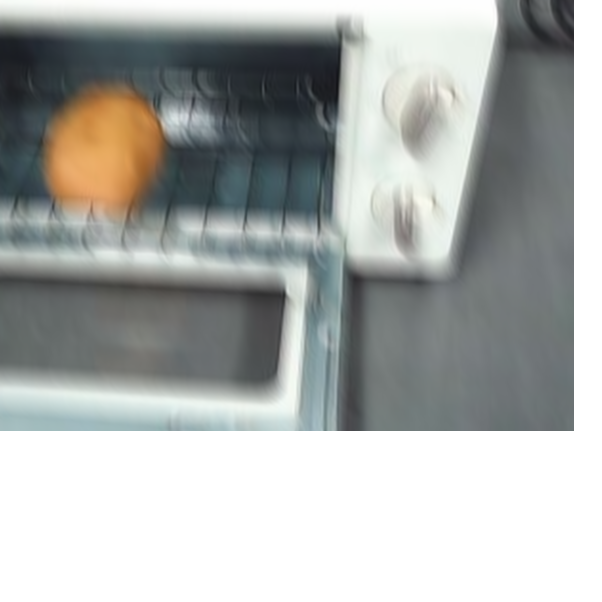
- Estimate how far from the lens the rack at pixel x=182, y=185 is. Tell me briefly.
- 60.1 cm.
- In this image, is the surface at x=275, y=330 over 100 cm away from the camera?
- No.
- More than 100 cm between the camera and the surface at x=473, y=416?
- No.
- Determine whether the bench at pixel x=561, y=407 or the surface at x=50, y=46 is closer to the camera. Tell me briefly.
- It's the bench at pixel x=561, y=407.
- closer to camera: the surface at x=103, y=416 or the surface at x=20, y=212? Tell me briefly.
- Closer: the surface at x=103, y=416
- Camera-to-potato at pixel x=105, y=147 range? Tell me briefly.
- About 48.3 cm from the camera.
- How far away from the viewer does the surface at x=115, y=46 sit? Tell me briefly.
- The depth is 64.1 cm.
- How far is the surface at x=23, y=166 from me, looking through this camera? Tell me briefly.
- 60.2 cm or so.
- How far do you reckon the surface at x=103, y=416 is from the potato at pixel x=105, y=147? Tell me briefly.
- Somewhere around 15.1 cm.
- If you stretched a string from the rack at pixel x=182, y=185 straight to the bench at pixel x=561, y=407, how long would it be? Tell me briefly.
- About 28.5 cm.
